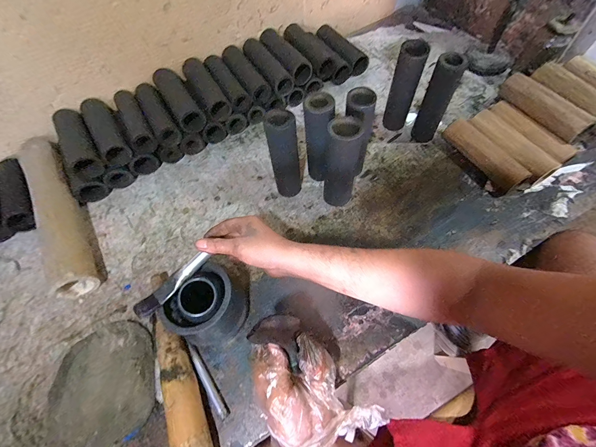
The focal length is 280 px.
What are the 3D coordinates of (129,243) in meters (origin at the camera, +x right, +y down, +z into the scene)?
(-0.340, 0.041, 0.564)

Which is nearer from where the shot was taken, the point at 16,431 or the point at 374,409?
the point at 374,409

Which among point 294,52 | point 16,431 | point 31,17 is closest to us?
point 16,431

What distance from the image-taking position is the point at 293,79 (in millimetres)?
662

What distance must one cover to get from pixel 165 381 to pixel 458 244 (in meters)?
0.528

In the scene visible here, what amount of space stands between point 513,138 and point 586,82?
172 mm

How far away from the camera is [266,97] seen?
2.148 feet

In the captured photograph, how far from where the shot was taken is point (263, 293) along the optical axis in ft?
1.615

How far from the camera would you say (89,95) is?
0.622 metres

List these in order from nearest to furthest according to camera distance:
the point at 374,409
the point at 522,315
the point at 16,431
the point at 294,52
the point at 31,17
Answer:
the point at 522,315 < the point at 374,409 < the point at 16,431 < the point at 31,17 < the point at 294,52

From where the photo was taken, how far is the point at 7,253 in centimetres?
56.9

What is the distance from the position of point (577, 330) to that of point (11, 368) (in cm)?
75.7

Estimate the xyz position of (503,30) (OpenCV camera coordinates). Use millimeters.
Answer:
(524, -494, 714)

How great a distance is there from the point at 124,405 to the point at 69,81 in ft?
2.086

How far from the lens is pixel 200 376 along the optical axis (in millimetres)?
422

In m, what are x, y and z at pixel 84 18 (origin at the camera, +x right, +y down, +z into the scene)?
(-0.411, -0.394, 0.539)

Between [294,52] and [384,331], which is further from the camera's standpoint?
[294,52]

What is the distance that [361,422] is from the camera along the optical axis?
313mm

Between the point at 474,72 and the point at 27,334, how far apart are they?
1110 mm

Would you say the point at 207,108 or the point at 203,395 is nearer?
the point at 203,395

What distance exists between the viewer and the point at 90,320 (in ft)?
1.610

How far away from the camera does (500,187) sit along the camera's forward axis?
22.00 inches

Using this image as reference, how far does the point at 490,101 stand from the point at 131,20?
2.672 ft
